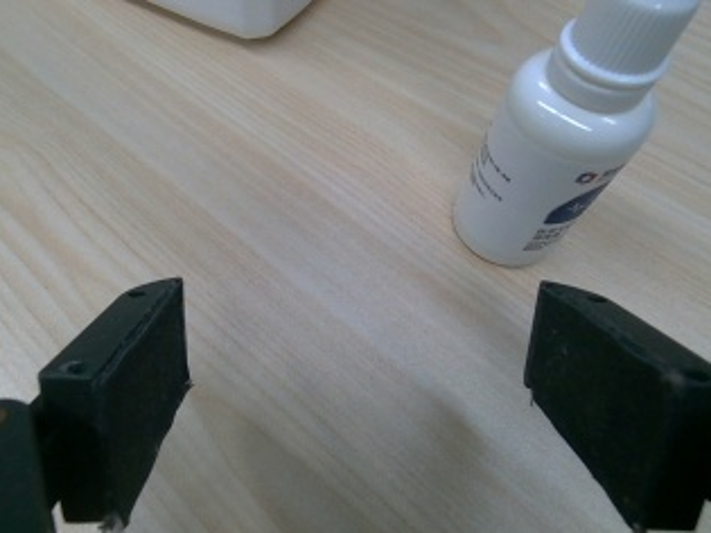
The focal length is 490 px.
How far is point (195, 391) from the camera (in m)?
0.12
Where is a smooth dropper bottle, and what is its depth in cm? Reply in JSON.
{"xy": [563, 141], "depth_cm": 10.1}
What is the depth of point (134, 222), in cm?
14.6
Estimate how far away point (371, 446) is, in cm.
11.7
